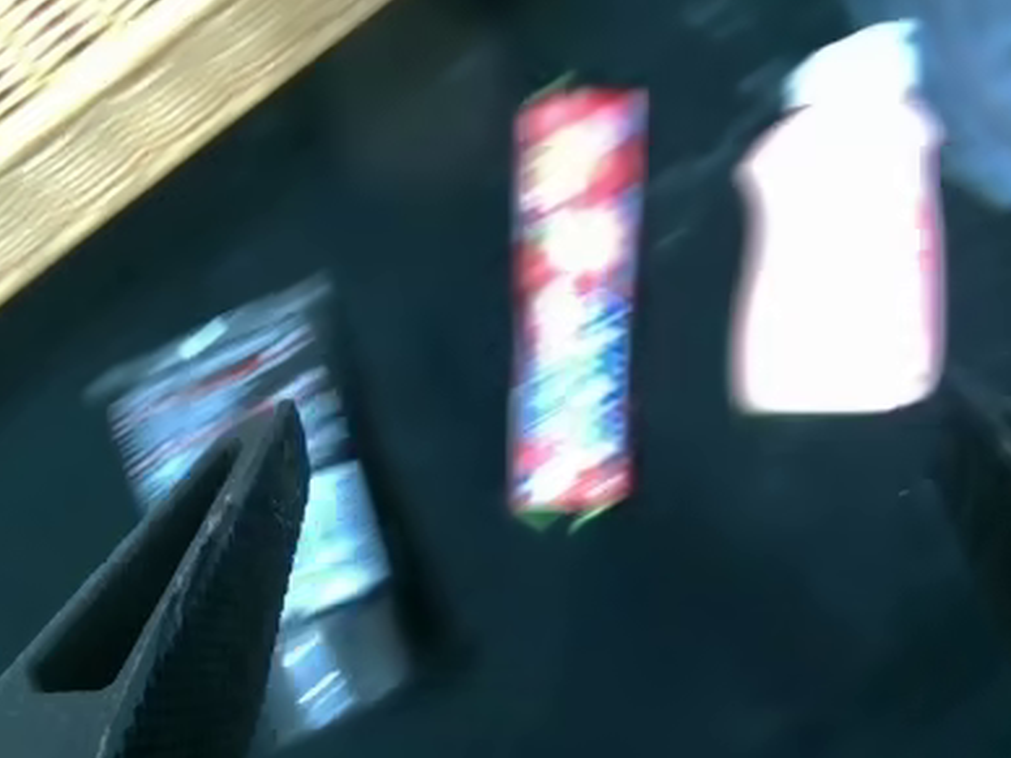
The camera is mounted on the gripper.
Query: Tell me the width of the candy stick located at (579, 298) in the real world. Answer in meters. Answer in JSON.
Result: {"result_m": 0.036}
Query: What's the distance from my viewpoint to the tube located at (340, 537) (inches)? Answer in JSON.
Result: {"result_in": 9.7}
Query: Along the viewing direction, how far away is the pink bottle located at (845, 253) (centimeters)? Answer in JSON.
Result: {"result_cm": 25.4}
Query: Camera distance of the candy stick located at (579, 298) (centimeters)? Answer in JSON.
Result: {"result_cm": 26.0}
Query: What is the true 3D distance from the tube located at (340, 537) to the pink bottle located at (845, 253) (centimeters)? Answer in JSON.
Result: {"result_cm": 17.4}
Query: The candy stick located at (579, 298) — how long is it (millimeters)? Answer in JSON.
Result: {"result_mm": 134}
